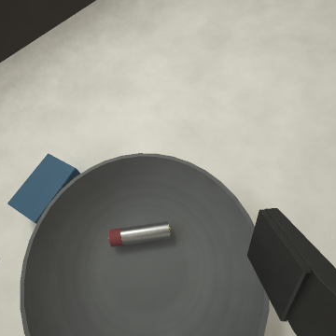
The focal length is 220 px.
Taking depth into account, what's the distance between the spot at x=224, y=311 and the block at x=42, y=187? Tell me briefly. Around 0.170 m.
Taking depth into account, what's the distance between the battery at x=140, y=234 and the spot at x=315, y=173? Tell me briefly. Around 0.166 m.
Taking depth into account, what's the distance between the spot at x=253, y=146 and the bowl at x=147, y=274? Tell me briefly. Around 0.155 m.
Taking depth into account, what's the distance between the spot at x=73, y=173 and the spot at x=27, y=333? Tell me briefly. Around 0.115 m.
